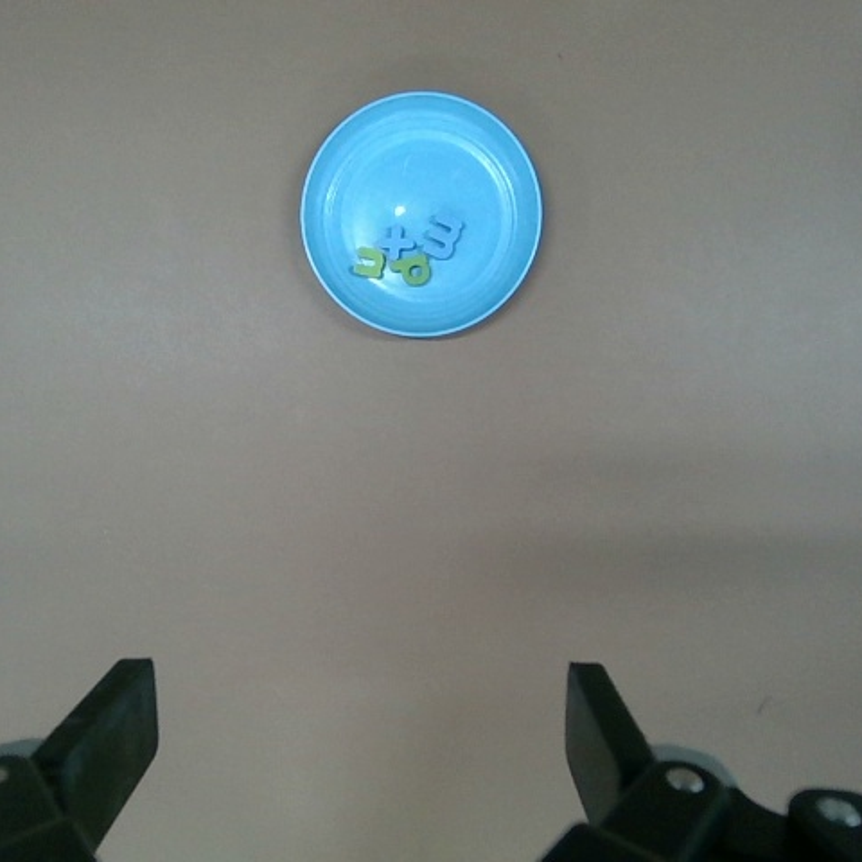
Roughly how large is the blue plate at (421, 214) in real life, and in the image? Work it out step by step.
Actual size ≈ 20.0 cm
Edge pixels: (335, 299), (507, 128)
Apparent size = sqrt((507 - 335)^2 + (299 - 128)^2) = 243 px
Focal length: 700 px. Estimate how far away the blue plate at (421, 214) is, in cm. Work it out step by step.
Depth = focal length * actual size / apparent size = 700 * 20.0 / 243 = 57.6 cm
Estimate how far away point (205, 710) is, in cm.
64.3
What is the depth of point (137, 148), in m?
0.599
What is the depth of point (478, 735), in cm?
64.2
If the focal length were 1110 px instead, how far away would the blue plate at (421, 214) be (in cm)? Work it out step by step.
Depth = focal length * actual size / apparent size = 1110 * 20.0 / 243 = 91.4 cm
